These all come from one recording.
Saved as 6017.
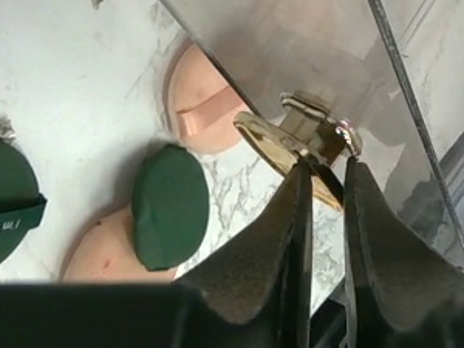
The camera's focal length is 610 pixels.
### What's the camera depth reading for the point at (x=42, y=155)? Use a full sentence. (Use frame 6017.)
The camera depth at the point at (x=42, y=155) is 23 cm.

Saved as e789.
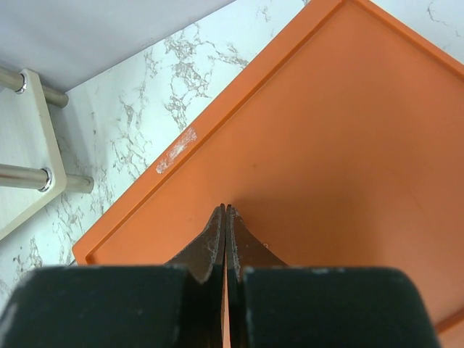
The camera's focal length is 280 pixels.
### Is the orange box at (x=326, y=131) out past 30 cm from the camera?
no

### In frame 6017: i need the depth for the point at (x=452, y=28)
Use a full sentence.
The distance between the lens and the point at (x=452, y=28) is 47 cm.

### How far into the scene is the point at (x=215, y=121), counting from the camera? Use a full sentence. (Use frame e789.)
The photo places the point at (x=215, y=121) at a depth of 17 cm.

